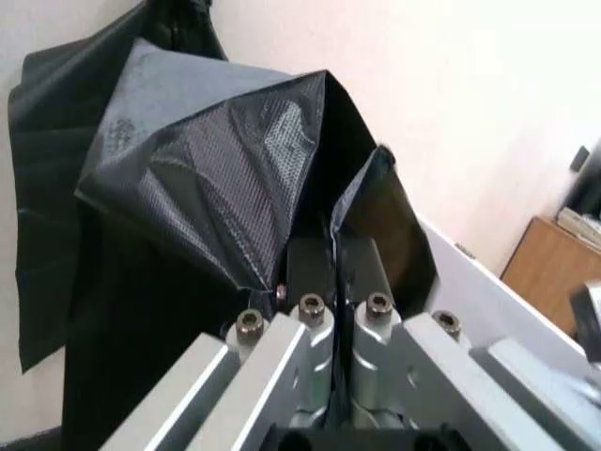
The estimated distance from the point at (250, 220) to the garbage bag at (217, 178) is 18 mm.
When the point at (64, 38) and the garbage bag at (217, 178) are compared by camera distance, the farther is the point at (64, 38).
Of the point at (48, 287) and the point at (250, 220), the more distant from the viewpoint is the point at (48, 287).
